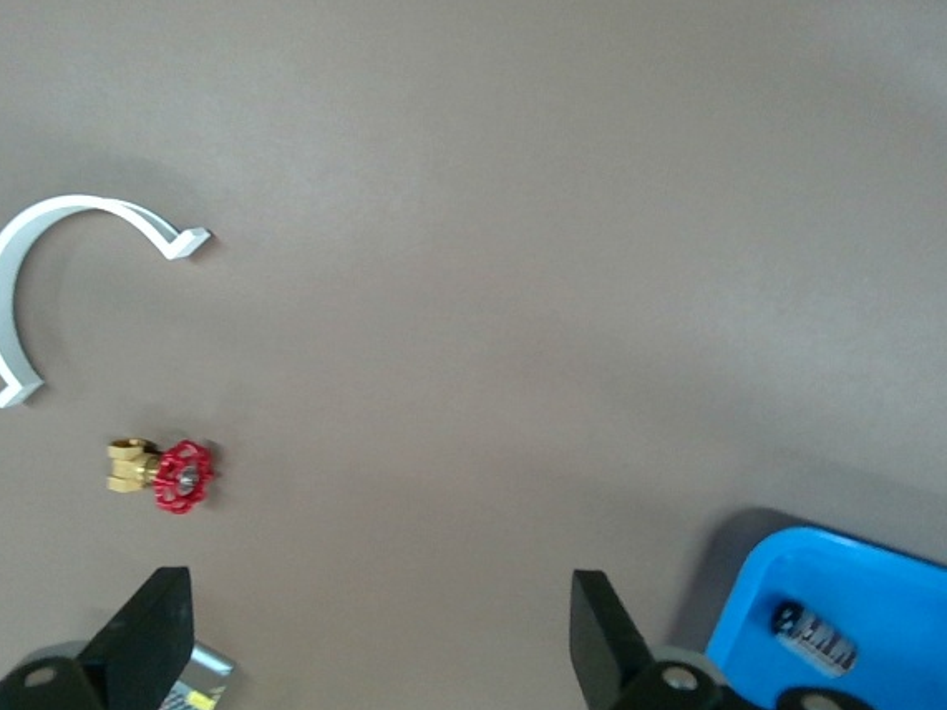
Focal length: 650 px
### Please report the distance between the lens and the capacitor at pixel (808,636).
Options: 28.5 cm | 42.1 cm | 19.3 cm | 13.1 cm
42.1 cm

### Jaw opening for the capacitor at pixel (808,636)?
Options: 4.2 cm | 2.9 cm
2.9 cm

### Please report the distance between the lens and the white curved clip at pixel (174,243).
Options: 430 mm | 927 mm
430 mm

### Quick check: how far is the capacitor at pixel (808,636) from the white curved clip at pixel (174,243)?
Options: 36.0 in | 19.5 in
19.5 in

